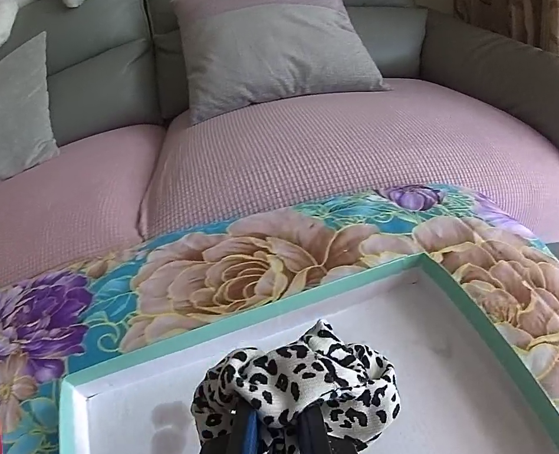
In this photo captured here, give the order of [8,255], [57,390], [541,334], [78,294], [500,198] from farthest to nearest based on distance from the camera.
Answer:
[500,198]
[8,255]
[78,294]
[57,390]
[541,334]

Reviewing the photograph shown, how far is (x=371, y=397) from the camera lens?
112 mm

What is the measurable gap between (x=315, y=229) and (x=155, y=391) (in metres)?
0.213

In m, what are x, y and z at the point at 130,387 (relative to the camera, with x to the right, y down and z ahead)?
(-0.111, 0.113, 0.231)

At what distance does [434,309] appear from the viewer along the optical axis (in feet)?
0.834

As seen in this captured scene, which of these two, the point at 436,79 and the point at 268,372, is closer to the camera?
the point at 268,372

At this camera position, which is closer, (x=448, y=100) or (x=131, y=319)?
(x=131, y=319)

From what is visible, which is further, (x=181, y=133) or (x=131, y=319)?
(x=181, y=133)

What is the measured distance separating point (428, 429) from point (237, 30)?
76.8 cm

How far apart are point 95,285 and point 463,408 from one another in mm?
344

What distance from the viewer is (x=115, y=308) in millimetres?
304

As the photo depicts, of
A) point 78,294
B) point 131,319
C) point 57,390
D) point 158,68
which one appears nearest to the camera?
point 57,390

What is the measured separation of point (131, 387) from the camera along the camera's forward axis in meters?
0.231

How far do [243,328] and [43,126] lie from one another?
0.774m

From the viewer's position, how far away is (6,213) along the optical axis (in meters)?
0.527

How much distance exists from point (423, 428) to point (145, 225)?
0.422 metres

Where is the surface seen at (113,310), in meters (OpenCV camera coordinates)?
(-0.153, 0.071, 0.302)

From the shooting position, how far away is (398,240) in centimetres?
33.0

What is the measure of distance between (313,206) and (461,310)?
207 mm

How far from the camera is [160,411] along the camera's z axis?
8.45 inches

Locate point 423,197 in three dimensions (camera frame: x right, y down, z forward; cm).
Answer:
(16.2, -4.0, 39.3)

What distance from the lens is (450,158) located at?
48.8 cm

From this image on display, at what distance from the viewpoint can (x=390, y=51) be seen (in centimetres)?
90.1
